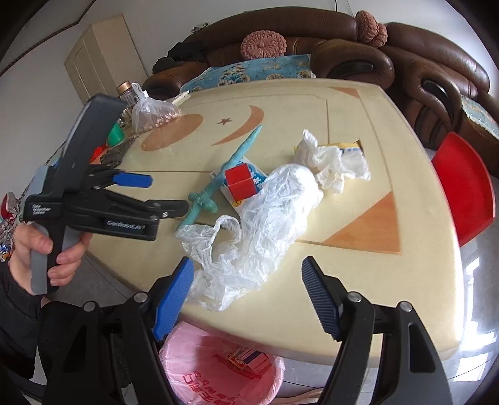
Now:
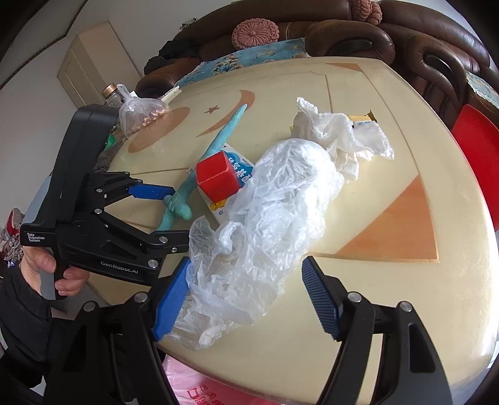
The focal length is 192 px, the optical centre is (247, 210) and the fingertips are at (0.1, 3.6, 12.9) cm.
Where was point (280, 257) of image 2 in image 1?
[279, 242]
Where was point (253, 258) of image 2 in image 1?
[261, 242]
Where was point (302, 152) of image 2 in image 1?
[296, 174]
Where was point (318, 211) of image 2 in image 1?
[303, 215]
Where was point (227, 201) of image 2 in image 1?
[243, 201]
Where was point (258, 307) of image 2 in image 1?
[261, 276]
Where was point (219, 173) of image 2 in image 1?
[244, 180]
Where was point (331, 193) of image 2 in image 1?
[313, 204]
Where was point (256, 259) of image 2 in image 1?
[263, 242]
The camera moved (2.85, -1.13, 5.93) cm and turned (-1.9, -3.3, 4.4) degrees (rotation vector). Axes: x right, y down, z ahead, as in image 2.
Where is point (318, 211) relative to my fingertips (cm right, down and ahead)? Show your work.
In image 1: (303, 215)
Lens distortion: small
Without the rotation = (303, 215) rotated by (1.9, 3.3, -4.4) degrees = (315, 204)
Parallax in y = 204 - 211 = -7 px, too small to triangulate
Depth by eye ≈ 12.4 cm
Right of the camera ≈ 4.8 cm
Down from the camera ≈ 0.1 cm
Offset = (right, down, depth) - fingertips = (4.8, 0.1, 12.4) - (0.1, 3.6, 12.9) = (4.7, -3.5, -0.5) cm
Between the fingers? no
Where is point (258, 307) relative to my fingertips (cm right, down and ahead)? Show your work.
In image 1: (261, 276)
Lens distortion: too large to triangulate
Depth by eye ≈ 11.2 cm
Right of the camera ≈ 0.7 cm
Down from the camera ≈ 6.3 cm
Offset = (right, down, depth) - fingertips = (0.7, 6.3, 11.2) - (0.1, 3.6, 12.9) = (0.6, 2.7, -1.7) cm
Between the fingers? no
